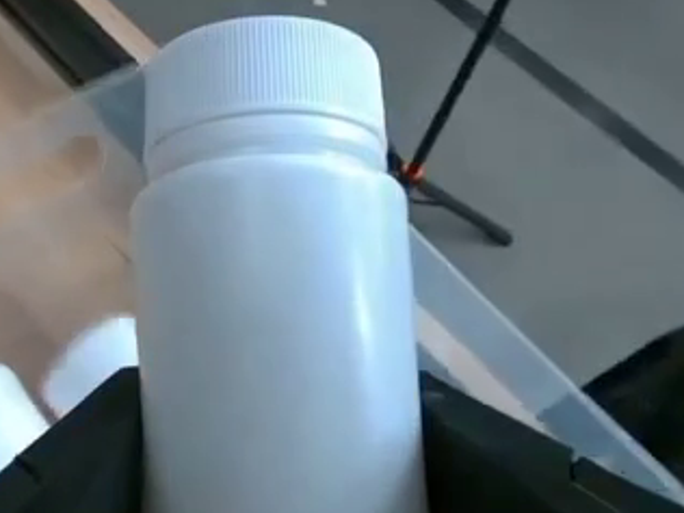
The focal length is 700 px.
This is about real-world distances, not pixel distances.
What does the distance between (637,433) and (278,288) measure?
17.0 centimetres

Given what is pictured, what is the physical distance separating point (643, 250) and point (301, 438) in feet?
4.911

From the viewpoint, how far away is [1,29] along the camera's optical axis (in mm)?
279

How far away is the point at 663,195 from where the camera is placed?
5.113 ft

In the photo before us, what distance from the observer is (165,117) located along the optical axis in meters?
0.093

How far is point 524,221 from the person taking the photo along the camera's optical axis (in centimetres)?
142.7

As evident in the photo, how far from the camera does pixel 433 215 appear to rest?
137.9 cm

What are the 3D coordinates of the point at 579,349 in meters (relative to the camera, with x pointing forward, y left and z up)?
(1.307, -0.402, -0.164)

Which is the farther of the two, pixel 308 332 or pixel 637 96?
pixel 637 96

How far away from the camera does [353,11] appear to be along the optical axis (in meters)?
1.632

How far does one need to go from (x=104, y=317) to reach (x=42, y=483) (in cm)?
16.8

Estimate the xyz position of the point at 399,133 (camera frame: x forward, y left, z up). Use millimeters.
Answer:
(1465, -107, 247)

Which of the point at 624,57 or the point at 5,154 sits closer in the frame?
the point at 5,154

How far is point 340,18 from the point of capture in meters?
1.608

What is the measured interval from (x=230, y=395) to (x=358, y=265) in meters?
0.023

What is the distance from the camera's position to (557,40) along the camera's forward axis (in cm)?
174.6

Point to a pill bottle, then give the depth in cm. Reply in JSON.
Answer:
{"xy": [271, 297], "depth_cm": 8.5}

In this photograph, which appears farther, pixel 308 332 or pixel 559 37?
pixel 559 37
